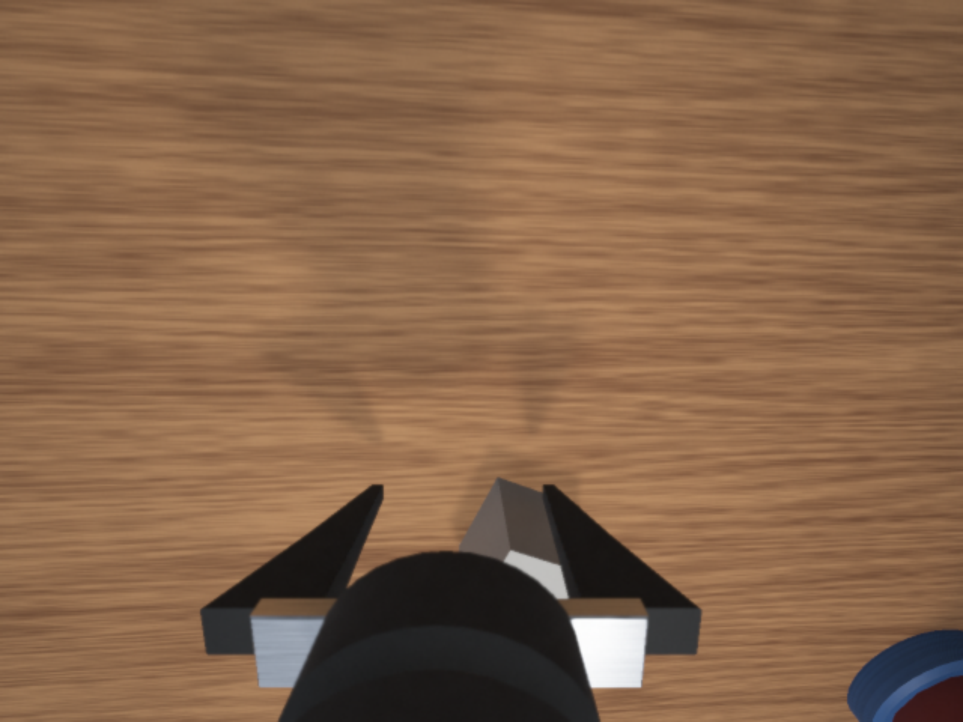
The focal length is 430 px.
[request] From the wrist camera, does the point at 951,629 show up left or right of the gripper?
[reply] Right
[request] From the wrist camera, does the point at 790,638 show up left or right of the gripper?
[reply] Right
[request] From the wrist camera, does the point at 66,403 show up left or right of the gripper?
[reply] Left
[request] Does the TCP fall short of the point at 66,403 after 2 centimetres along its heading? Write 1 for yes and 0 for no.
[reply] 0
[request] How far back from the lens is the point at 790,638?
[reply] 25.2 centimetres
